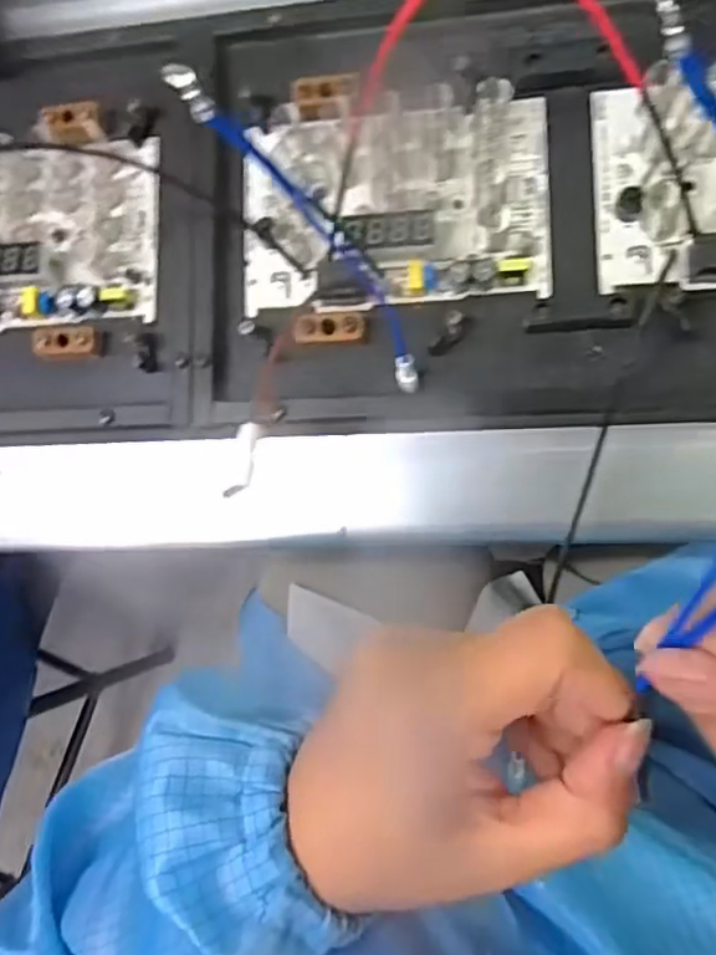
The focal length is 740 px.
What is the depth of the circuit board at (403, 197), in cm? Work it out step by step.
Opposite edges: (243, 197), (546, 197)
True span ≈ 13.3 cm
Apparent span = 546 - 243 = 303 px
Depth = focal length × true span / apparent span = 740 × 13.3 / 303 = 32.5 cm
